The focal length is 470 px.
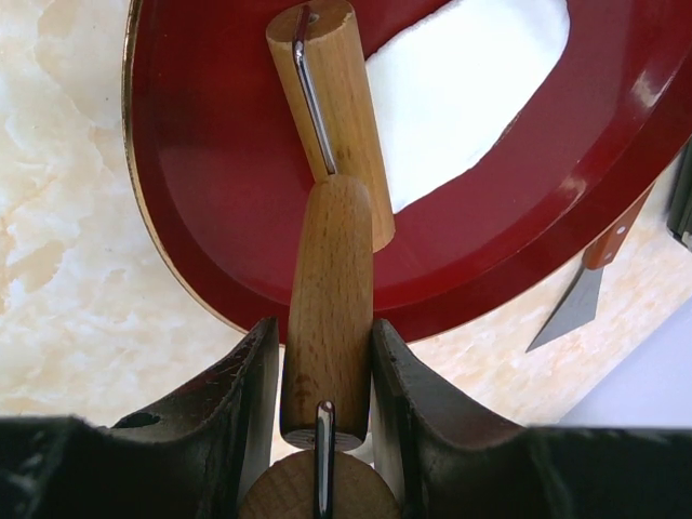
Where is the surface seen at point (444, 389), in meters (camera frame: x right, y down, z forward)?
(0.019, 0.025, 0.090)

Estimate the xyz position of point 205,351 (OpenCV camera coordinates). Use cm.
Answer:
(-8.2, 5.4, 27.1)

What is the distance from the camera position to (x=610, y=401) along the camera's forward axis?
66.8 centimetres

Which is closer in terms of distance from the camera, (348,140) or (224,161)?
(348,140)

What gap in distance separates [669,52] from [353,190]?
21.2cm

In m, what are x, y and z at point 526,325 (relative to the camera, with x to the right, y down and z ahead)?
(0.165, 0.061, 0.432)

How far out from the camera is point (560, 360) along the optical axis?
21.20 inches

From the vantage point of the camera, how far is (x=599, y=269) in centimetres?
40.0

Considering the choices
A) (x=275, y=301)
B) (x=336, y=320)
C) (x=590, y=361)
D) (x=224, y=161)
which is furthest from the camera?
(x=590, y=361)

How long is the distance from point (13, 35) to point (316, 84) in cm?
9.2

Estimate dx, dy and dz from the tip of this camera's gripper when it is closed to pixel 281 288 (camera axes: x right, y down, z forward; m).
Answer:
(-0.028, -0.006, 0.109)

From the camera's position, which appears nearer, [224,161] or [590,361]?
[224,161]

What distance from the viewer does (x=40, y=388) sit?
237 mm

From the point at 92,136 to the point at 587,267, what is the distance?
361mm

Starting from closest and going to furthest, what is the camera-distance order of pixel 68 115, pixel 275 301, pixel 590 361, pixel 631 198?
pixel 68 115, pixel 275 301, pixel 631 198, pixel 590 361

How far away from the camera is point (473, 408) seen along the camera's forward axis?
0.263ft

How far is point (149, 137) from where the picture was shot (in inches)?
6.39

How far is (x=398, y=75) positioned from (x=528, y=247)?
0.175m

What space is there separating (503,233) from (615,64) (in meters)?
0.113

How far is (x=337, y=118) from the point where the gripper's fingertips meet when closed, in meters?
0.072

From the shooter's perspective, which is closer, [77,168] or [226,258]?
[77,168]

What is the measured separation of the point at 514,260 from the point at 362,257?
20.3 cm

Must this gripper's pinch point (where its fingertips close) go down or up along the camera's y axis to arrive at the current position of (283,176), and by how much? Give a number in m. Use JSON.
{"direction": "up", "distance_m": 0.059}

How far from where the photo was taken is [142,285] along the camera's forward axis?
220mm

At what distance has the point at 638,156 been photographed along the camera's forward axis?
29.1 cm

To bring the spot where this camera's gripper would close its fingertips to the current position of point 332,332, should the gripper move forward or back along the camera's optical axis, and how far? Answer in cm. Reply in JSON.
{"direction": "back", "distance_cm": 2.1}

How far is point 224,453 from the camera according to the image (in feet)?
0.198
